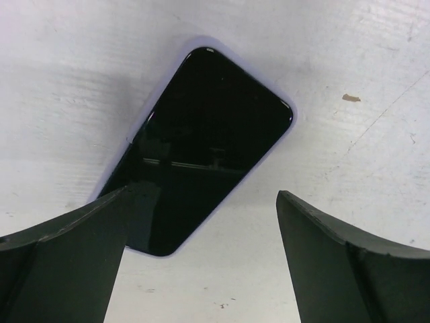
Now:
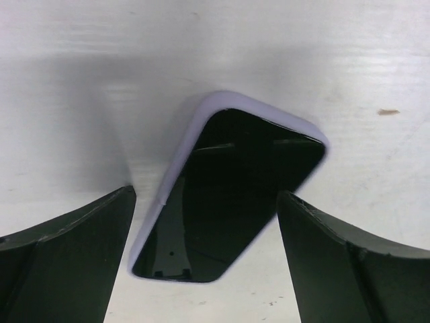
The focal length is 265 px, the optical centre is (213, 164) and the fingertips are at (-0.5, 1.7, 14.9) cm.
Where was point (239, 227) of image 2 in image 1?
[201, 191]
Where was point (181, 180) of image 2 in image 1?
[149, 122]
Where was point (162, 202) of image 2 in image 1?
[129, 140]
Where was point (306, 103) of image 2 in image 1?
[279, 69]
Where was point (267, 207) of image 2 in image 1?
[231, 175]
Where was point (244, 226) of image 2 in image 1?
[206, 191]
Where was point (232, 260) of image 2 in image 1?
[189, 233]
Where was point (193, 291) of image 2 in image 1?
[143, 270]
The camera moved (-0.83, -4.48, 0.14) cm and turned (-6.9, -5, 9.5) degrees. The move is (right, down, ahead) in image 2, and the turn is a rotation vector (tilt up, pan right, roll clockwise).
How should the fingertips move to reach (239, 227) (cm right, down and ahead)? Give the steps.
Same point in image 1: (201, 191)
Lens distortion: small
Corrected for the turn = (201, 191) rotated by (6.9, 5, -9.5) degrees = (226, 159)
Disparity in y = 159 − 227 = -68 px
Pixels from centre = 159 − 164 = -5 px
Depth = (focal length × move down − pixels from centre × move ahead) ÷ disparity = (265 × (-4.48) − (-5) × 0.14) ÷ (-68) = (-1187.2 − (-0.7)) ÷ (-68) = -1186.5 ÷ (-68) = 17.4 cm
Right of the camera = (x − centre x) × depth ÷ focal length = (239 − 213) × 17.4 ÷ 265 = 1.7 cm
Down from the camera = (y − centre y) × depth ÷ focal length = (227 − 164) × 17.4 ÷ 265 = 4.1 cm
Offset = (right, down, depth) − fingertips = (1.7, 4.1, 17.4) − (-0.5, 1.7, 14.9) = (2.2, 2.4, 2.5) cm
Would the fingertips close on that exact spot? no
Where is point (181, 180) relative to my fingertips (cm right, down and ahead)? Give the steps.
Same point in image 1: (149, 122)
Lens distortion: small
Corrected for the turn = (149, 122) rotated by (6.9, 5, -9.5) degrees = (163, 99)
Disparity in y = 99 − 180 = -81 px
Pixels from centre = 99 − 164 = -65 px
Depth = (focal length × move down − pixels from centre × move ahead) ÷ disparity = (265 × (-4.48) − (-65) × 0.14) ÷ (-81) = (-1187.2 − (-9.1)) ÷ (-81) = -1178.1 ÷ (-81) = 14.5 cm
Right of the camera = (x − centre x) × depth ÷ focal length = (181 − 213) × 14.5 ÷ 265 = -1.8 cm
Down from the camera = (y − centre y) × depth ÷ focal length = (180 − 164) × 14.5 ÷ 265 = 0.9 cm
Offset = (right, down, depth) − fingertips = (-1.8, 0.9, 14.5) − (-0.5, 1.7, 14.9) = (-1.3, -0.8, -0.4) cm
Would the fingertips close on that exact spot? yes
